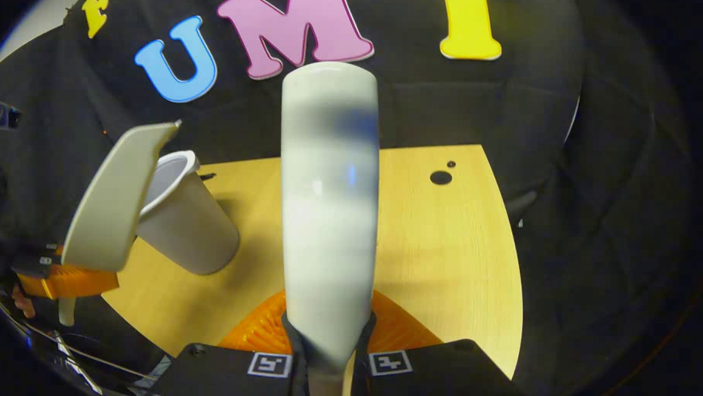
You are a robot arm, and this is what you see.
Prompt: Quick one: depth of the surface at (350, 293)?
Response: Around 9.2 cm.

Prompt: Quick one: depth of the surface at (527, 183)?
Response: Around 58.3 cm.

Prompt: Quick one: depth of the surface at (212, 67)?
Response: Around 46.0 cm.

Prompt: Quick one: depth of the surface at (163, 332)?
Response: Around 29.3 cm.

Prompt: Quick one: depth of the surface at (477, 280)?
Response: Around 30.6 cm.

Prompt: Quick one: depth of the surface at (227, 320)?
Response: Around 32.0 cm.

